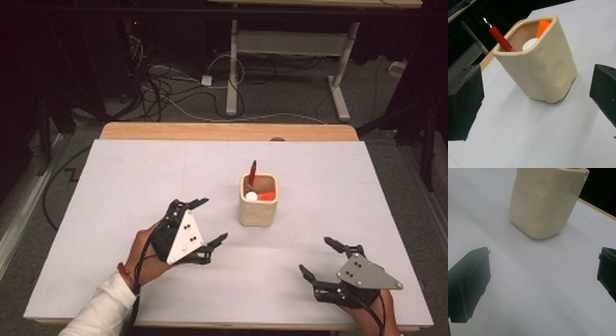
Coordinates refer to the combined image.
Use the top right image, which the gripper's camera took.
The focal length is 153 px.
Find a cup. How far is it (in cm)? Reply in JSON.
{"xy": [538, 63], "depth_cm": 18.4}
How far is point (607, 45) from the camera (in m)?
0.277
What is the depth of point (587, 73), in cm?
25.4
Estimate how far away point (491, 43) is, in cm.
219.7
